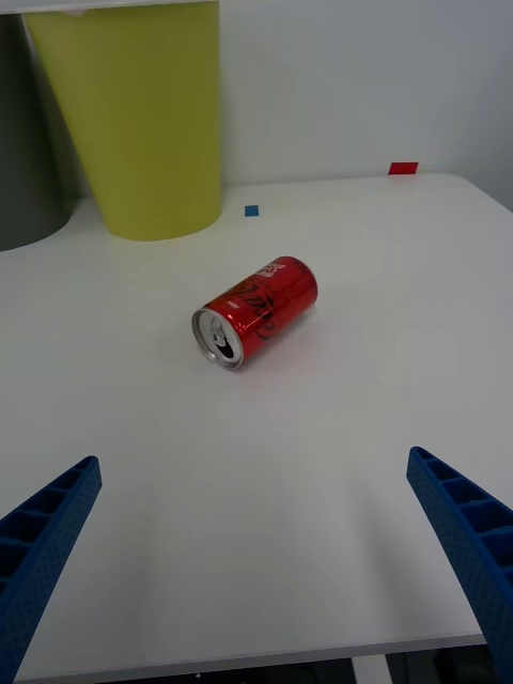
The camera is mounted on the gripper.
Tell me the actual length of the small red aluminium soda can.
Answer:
It comes to about 0.111m.
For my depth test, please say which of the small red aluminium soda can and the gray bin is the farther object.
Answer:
The gray bin sits farther back.
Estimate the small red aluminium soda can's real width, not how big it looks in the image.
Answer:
Around 0.049m, I'd say.
